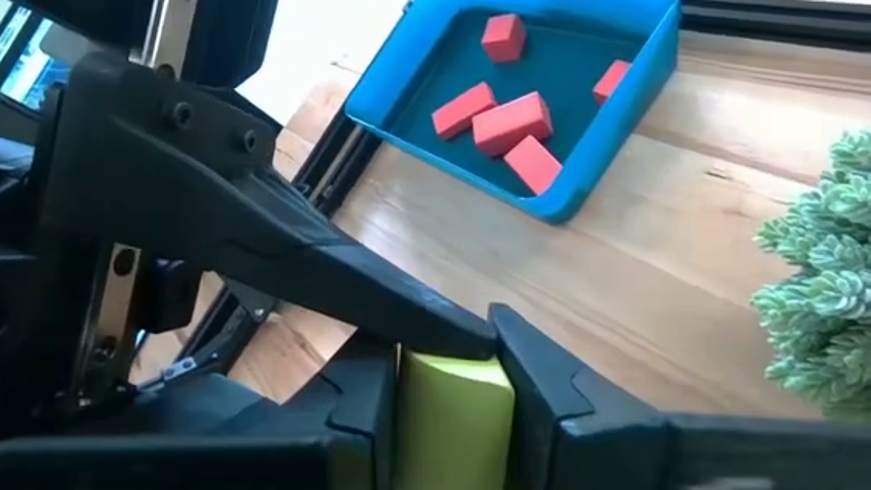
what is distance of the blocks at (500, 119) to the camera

43.4 cm.

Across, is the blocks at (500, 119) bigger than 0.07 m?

No.

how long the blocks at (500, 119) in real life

6.5 cm.

